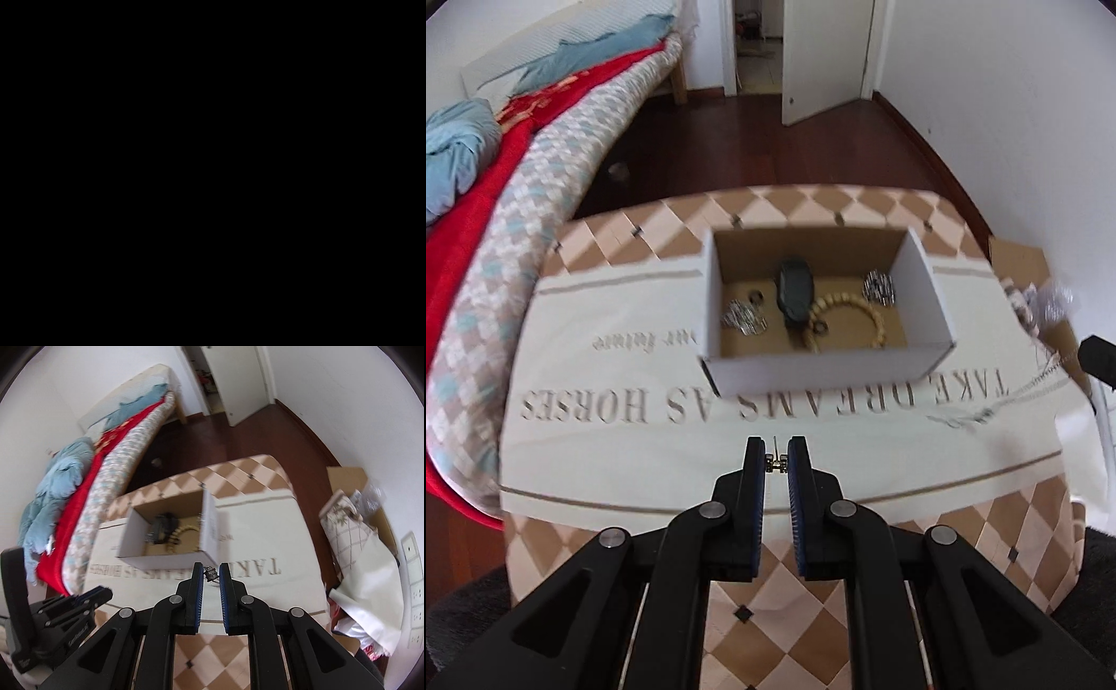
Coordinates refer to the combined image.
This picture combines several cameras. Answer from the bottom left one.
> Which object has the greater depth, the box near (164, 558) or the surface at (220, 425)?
surface at (220, 425)
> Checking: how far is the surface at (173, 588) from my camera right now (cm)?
28.2
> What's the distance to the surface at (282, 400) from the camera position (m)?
1.305
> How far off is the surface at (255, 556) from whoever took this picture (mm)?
270
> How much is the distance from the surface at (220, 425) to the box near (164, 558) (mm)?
1681
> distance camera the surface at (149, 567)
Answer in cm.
30.3
